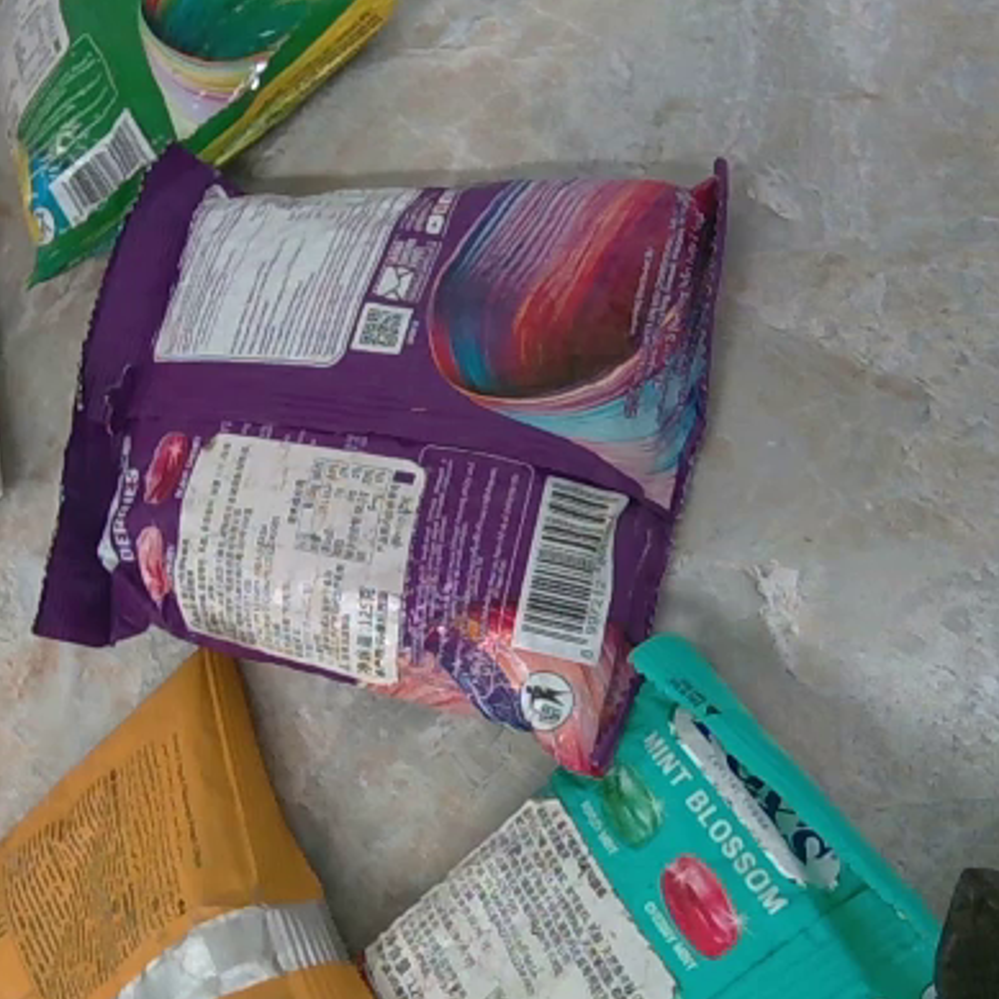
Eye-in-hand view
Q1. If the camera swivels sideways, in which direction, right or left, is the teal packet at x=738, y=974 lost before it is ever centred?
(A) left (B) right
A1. A

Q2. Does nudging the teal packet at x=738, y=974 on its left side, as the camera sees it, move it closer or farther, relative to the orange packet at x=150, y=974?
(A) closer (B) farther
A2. B

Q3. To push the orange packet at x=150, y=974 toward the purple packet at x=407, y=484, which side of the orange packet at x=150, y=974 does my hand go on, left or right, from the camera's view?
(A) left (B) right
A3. A

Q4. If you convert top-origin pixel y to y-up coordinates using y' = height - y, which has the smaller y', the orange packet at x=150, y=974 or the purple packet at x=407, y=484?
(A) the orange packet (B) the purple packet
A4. A

